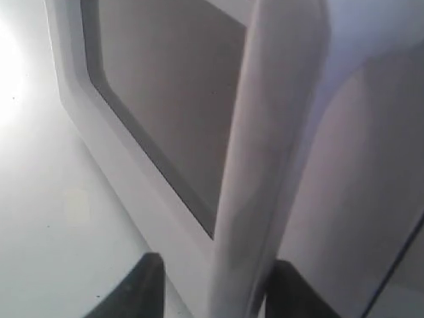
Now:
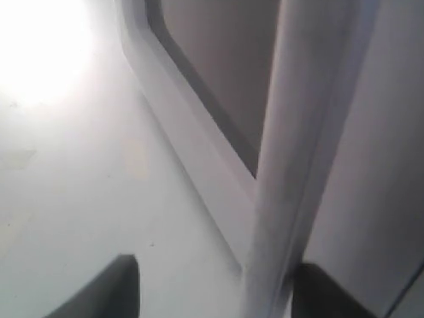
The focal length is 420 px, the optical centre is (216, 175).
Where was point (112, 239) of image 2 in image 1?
[54, 289]
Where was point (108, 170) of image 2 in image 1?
[47, 216]
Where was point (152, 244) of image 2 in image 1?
[96, 291]
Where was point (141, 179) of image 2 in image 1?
[82, 223]
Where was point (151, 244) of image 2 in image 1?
[95, 290]
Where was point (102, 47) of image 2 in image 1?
[33, 88]
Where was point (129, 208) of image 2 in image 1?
[70, 254]
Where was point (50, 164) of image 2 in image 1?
out of view
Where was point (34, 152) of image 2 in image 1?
out of view
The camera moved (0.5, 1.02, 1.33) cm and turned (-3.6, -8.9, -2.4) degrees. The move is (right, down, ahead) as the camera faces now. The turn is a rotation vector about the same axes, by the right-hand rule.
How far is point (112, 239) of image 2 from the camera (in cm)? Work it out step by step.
In image 1: (54, 289)
Lens distortion: small
With the camera's turn undone = (54, 289) rotated by (3.6, 8.9, 2.4) degrees = (123, 251)
Shift in y = 251 - 239 = 12 px
Pixels from centre = 251 - 175 = 76 px
Depth = (focal length * move down - pixels from centre * move ahead) / shift = (420 * 1.02 - 76 * 1.33) / 12 = (428.4 - 101.08) / 12 = 327.32 / 12 = 27.3 cm
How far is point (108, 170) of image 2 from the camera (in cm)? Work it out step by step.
In image 1: (47, 216)
Lens distortion: small
With the camera's turn undone = (47, 216) rotated by (3.6, 8.9, 2.4) degrees = (118, 183)
Shift in y = 183 - 170 = 13 px
Pixels from centre = 183 - 175 = 8 px
Depth = (focal length * move down - pixels from centre * move ahead) / shift = (420 * 1.02 - 8 * 1.33) / 13 = (428.4 - 10.64) / 13 = 417.76 / 13 = 32.1 cm
